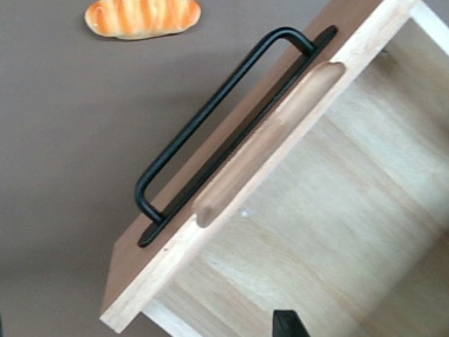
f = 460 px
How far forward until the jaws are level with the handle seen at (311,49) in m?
0.139 m.

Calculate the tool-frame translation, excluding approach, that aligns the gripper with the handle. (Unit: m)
0.102 m to the right, 0.094 m up.

